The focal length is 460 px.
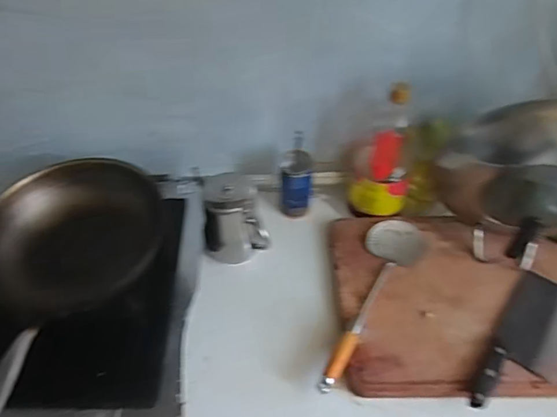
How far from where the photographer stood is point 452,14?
2.568 feet

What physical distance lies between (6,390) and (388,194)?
71.1cm

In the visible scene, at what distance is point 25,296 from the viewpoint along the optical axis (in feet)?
2.576

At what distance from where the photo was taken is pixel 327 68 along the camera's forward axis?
890 mm

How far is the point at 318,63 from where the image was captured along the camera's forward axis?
34.90 inches

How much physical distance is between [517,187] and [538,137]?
0.368 ft

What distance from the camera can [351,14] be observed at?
812 mm

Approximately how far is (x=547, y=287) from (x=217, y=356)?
23.74 inches

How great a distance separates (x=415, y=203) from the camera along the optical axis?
1040 millimetres

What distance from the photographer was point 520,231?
808mm

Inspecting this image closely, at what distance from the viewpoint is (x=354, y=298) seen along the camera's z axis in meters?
0.840

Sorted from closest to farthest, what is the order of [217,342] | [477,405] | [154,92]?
[477,405] → [217,342] → [154,92]

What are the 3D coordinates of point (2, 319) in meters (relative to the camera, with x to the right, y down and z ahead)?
(-0.475, 0.191, 0.770)

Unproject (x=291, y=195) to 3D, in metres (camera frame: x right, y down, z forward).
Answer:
(0.026, -0.026, 0.932)

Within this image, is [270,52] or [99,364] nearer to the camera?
[99,364]

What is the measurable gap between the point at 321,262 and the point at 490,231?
1.028 ft

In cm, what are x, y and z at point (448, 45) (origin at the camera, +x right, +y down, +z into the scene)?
(29.5, -28.5, 82.6)

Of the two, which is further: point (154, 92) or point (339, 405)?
point (154, 92)

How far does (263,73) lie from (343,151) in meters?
0.237

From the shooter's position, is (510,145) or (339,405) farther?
(510,145)

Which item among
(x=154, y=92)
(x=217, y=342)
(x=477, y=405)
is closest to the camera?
(x=477, y=405)

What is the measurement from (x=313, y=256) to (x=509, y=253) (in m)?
0.347

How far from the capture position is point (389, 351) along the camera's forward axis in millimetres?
768
